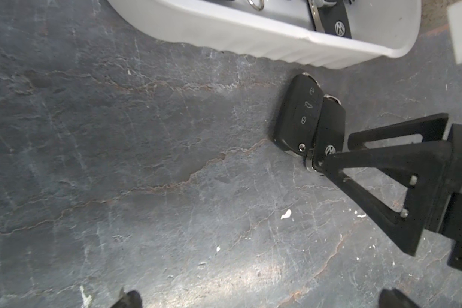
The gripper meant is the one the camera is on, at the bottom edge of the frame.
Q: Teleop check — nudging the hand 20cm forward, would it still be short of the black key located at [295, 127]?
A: No.
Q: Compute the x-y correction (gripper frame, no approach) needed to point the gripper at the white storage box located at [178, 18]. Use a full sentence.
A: In the gripper frame, pointing the fingers straight at the white storage box located at [178, 18] calls for a shift of 4.0cm to the left and 9.0cm up.
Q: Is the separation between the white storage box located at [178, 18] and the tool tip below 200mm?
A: Yes.
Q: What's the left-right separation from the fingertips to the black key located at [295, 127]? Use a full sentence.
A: To be in line with the black key located at [295, 127], the fingertips should slide 2.8cm to the right.
